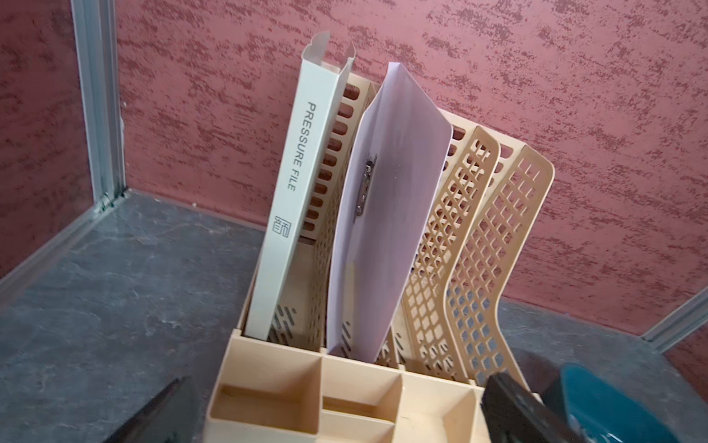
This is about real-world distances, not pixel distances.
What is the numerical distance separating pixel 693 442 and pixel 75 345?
0.889 metres

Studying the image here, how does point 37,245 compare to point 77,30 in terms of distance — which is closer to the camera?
point 77,30

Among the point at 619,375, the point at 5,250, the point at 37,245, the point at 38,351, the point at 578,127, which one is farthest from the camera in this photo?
the point at 619,375

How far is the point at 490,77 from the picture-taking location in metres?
0.440

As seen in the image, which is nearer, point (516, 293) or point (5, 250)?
point (5, 250)

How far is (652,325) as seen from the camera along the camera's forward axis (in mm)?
741

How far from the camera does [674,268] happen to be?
64.7cm

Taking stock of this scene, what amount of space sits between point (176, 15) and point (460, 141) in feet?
1.375

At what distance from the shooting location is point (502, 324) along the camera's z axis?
56.7 cm

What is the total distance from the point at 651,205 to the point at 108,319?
0.854 metres

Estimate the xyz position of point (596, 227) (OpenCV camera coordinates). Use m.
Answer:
(0.457, 0.011, 0.586)

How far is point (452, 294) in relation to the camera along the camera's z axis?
504 millimetres

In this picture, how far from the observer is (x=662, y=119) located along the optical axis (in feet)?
1.580

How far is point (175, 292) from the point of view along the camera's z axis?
37.1 centimetres

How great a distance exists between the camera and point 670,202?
563 mm

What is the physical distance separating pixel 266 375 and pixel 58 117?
40.9cm

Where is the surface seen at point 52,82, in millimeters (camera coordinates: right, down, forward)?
(-369, -159, 347)

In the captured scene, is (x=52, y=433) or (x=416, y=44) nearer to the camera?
(x=52, y=433)

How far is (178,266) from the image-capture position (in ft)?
1.317

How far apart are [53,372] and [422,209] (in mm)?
359

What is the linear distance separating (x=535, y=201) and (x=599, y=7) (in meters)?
0.246

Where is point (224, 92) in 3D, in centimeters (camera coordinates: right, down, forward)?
(-19.4, -18.0, 43.7)

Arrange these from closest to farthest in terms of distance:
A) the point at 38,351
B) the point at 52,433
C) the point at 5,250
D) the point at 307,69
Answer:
the point at 307,69, the point at 52,433, the point at 38,351, the point at 5,250
